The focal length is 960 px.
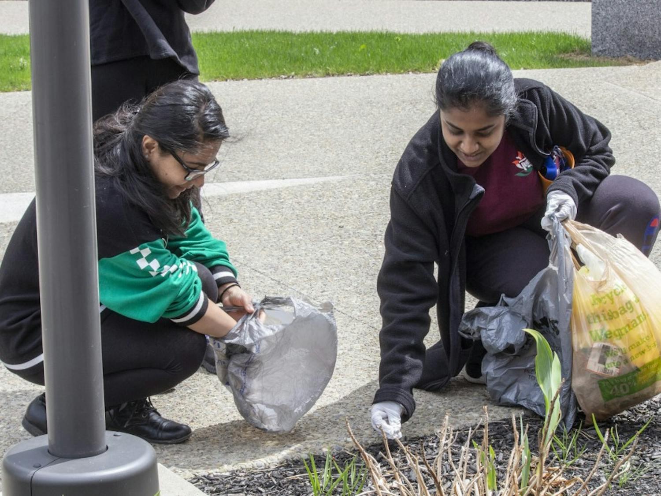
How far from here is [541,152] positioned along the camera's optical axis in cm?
308

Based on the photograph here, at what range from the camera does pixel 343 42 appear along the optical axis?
909cm

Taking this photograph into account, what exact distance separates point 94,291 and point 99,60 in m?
1.99

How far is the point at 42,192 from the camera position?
176cm

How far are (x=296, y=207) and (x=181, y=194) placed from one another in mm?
2111

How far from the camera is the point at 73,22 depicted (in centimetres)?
169

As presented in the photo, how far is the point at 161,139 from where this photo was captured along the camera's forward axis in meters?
2.64

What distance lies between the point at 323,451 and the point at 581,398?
2.45 feet

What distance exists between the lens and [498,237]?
10.5 ft

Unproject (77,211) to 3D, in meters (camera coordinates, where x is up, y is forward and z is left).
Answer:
(0.07, 1.76, 0.46)

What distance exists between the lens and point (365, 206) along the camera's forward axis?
16.3 ft

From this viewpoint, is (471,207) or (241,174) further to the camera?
(241,174)

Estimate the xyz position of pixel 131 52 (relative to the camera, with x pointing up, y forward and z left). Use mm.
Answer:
(738, 3631, 754)

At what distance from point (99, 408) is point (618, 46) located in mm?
7503

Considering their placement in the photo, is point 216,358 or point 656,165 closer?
point 216,358

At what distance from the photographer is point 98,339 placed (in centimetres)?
185

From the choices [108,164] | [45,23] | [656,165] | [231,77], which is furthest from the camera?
[231,77]

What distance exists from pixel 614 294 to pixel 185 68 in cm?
187

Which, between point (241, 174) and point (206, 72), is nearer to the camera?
point (241, 174)

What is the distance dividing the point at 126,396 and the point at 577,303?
4.33 feet

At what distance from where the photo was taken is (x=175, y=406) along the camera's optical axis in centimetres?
309

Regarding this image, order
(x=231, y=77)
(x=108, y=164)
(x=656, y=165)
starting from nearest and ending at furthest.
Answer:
(x=108, y=164) → (x=656, y=165) → (x=231, y=77)

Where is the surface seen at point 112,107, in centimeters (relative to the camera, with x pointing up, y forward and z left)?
(53, 365, 83)
